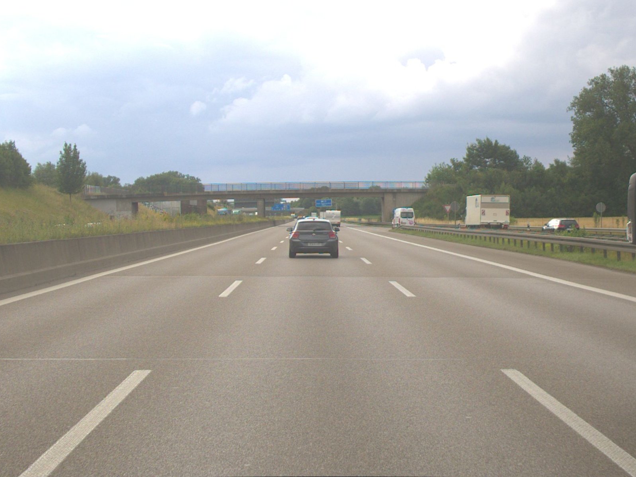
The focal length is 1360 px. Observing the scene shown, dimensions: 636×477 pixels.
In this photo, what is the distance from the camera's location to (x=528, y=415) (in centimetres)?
1030

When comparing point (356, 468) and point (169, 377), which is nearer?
point (356, 468)

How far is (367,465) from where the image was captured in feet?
26.9

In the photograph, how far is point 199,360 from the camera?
14.0 m

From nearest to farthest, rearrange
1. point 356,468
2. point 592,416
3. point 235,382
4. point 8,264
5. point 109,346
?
point 356,468 < point 592,416 < point 235,382 < point 109,346 < point 8,264

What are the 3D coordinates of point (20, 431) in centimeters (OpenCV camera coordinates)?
(-207, 133, 948)

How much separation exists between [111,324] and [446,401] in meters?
8.01

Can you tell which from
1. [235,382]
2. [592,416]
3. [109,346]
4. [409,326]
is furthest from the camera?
[409,326]

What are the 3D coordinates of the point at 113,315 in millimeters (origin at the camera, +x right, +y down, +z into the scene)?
(-2995, 1123, 19956)

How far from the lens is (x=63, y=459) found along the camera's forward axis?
836cm

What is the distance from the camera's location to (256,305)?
884 inches

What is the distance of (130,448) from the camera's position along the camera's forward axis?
8.72 metres

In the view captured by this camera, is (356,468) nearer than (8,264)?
Yes

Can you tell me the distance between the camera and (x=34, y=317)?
64.7 feet

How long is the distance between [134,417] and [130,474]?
2.18 metres

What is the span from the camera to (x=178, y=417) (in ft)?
33.7

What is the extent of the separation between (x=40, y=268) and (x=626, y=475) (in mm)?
22504

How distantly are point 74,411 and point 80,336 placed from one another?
6211 millimetres

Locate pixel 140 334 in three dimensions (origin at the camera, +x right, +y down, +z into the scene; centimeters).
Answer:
(-218, 118, 1677)

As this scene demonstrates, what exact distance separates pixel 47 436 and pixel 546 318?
38.2 feet

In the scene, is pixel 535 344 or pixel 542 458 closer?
pixel 542 458

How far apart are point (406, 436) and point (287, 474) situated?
5.51ft

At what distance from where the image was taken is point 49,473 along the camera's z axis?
310 inches
